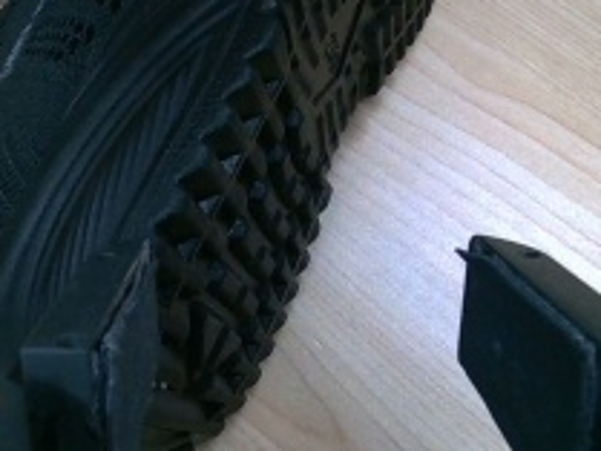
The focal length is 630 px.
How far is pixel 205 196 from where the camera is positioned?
11.8cm

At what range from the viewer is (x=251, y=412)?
178 mm

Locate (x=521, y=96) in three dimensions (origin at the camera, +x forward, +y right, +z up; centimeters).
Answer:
(22.3, 7.6, 4.5)

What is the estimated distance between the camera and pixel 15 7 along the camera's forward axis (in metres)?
0.175

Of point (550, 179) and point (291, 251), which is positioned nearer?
point (291, 251)

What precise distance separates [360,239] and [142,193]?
0.330ft

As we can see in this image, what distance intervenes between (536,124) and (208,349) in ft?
0.468

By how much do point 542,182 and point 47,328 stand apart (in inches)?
7.05

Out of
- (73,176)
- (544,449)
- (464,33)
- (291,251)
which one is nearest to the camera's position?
(544,449)

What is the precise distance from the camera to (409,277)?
19.5cm

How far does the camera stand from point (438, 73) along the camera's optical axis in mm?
225

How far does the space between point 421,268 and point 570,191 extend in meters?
0.057

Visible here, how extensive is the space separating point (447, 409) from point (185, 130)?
11.5 cm

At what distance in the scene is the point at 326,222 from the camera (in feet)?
0.660

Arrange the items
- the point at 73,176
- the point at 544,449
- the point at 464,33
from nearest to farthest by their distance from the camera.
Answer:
the point at 544,449 < the point at 73,176 < the point at 464,33

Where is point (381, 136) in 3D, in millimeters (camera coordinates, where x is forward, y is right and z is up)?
(214, 27, 30)

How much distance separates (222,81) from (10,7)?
0.099 metres

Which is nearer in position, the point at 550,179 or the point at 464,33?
the point at 550,179

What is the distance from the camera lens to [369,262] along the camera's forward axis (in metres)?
0.197

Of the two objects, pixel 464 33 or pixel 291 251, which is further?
pixel 464 33

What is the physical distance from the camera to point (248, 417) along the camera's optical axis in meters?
0.177

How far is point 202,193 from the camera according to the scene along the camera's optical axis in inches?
4.60

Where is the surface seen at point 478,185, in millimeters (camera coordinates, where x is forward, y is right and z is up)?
(209, 58, 13)
